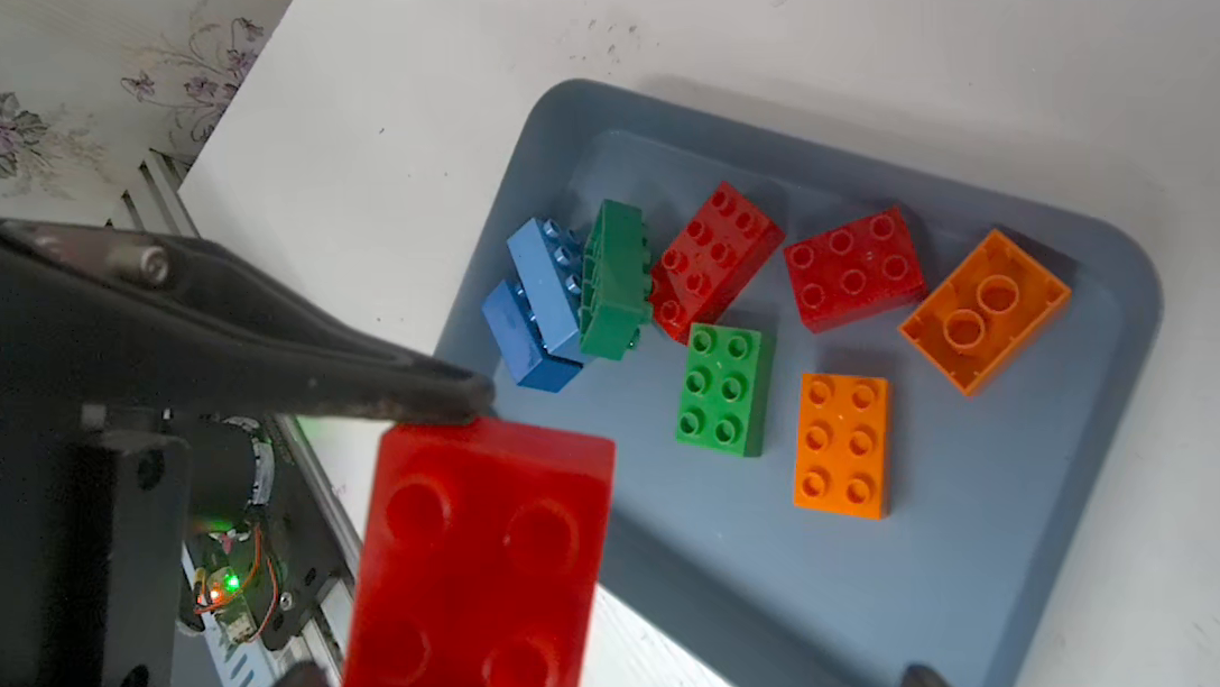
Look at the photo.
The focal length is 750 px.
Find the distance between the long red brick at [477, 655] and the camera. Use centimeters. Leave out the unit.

10.7

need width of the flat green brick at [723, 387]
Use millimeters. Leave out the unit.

35

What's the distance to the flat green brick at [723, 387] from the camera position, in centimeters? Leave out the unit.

31.6

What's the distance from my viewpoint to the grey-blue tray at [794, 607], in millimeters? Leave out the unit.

301

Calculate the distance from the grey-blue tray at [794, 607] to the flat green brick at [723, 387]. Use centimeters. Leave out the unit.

8.5

